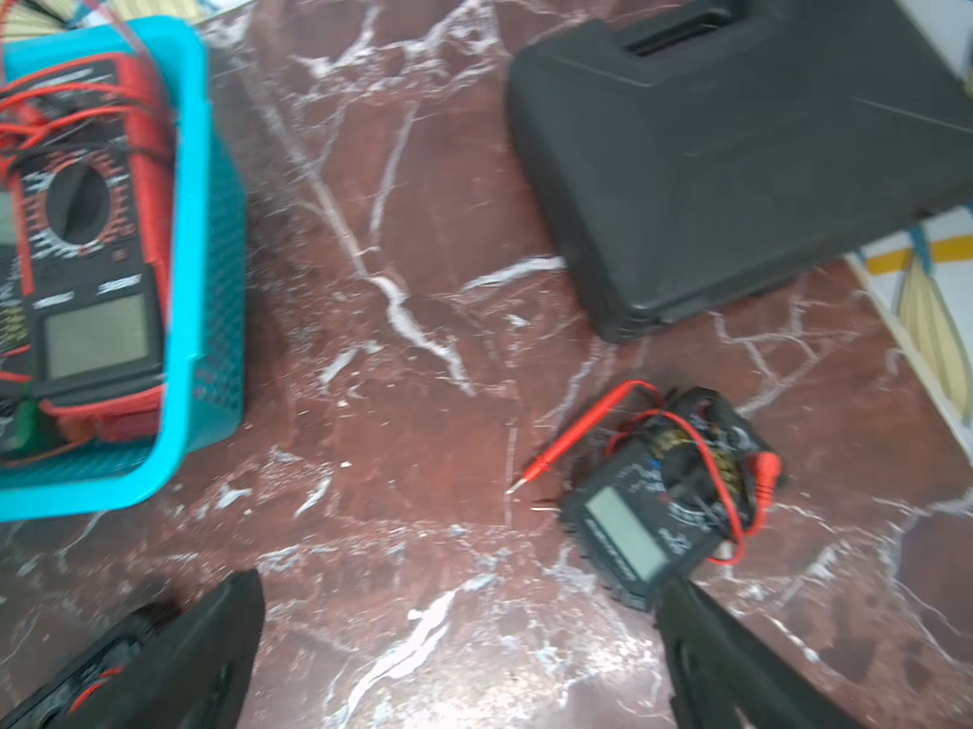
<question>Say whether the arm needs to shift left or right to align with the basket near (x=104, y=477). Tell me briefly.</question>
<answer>Left, judging by the image.</answer>
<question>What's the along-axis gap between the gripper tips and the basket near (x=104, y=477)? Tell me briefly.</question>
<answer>Looks like 8.7 cm.</answer>
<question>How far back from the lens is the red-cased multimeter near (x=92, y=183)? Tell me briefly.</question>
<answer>About 22.9 cm.</answer>
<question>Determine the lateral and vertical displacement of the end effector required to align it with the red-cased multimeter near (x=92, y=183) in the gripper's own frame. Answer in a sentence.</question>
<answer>Correction is 20.4 cm left and 6.8 cm up.</answer>
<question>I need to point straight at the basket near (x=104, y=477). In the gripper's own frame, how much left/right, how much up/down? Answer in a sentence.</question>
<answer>Go 16.7 cm left and 4.6 cm down.</answer>
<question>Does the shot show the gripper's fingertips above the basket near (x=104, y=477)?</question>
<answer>No.</answer>
